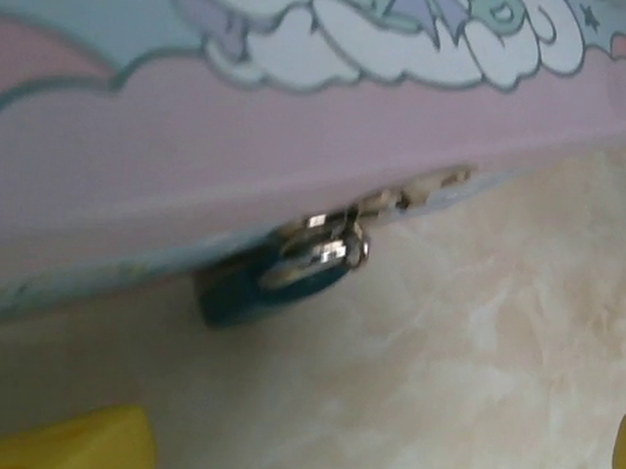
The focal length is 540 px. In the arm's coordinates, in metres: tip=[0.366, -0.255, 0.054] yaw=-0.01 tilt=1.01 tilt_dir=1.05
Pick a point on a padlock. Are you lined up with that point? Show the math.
Padlock: at (282, 269)
Where the gripper would land if it went straight down: (283, 438)
Offset right in the image ≈ -0.022 m
Offset up in the image ≈ 0.027 m
Image right, in the arm's axes = (cos(yaw), sin(yaw)) = (cos(-0.01), sin(-0.01)) = (1.000, -0.010)
Image up, in the arm's axes = (-sin(yaw), cos(yaw)) = (0.010, 1.000)
Move = offset right × image right + offset up × image up = -0.022 × (1.000, -0.010) + 0.027 × (0.010, 1.000) = (-0.022, 0.027) m
New position = tip + move = (0.366, -0.255) + (-0.022, 0.027) = (0.344, -0.228) m
Length of the move = √((-0.022)² + 0.027²) = 0.035 m
Lined up (within 0.02 m)? 0.035 ≥ 0.02, so no
